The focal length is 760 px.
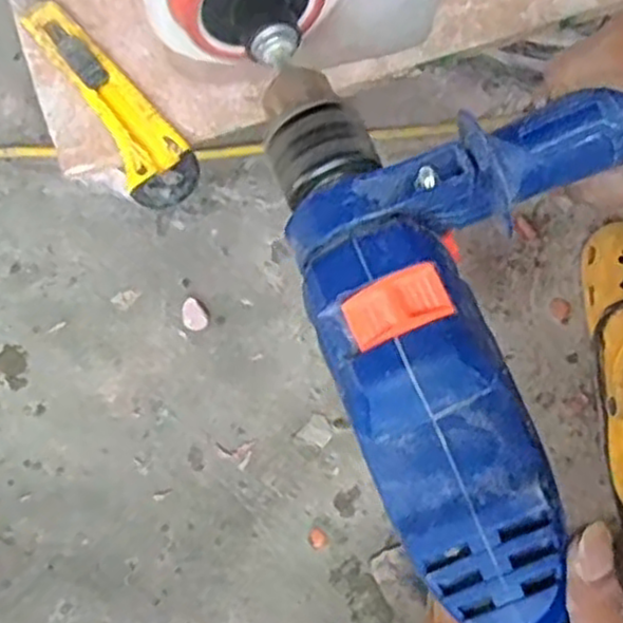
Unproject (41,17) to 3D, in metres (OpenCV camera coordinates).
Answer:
(-0.152, -0.167, 0.445)

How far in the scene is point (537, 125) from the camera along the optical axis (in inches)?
11.13

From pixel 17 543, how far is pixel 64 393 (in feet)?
0.432

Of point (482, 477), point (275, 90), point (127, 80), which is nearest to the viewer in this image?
point (482, 477)

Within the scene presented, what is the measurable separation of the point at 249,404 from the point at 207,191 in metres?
0.205

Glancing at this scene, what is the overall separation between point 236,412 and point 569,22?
408mm

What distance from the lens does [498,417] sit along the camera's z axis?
25.8 centimetres

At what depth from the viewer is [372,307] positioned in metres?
0.267

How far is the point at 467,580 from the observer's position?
0.243 meters

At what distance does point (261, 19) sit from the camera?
340 mm

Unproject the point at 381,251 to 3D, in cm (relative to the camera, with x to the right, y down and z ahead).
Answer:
(2.5, -2.1, 26.8)

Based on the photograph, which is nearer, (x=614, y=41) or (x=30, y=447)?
(x=614, y=41)

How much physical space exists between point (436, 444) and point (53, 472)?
19.78 inches

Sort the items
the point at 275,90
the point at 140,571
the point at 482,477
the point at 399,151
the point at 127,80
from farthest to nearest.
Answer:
1. the point at 399,151
2. the point at 140,571
3. the point at 127,80
4. the point at 275,90
5. the point at 482,477

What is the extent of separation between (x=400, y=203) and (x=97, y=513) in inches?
19.30

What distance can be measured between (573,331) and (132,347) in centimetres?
39.6

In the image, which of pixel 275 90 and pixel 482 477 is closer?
pixel 482 477

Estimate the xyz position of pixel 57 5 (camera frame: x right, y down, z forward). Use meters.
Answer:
(-0.145, -0.175, 0.450)

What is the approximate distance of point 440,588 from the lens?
0.811 feet

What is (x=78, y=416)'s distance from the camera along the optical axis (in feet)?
2.238

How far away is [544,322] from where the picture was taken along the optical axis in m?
0.677

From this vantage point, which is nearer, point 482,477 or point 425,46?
point 482,477

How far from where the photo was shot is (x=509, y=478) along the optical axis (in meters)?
0.250
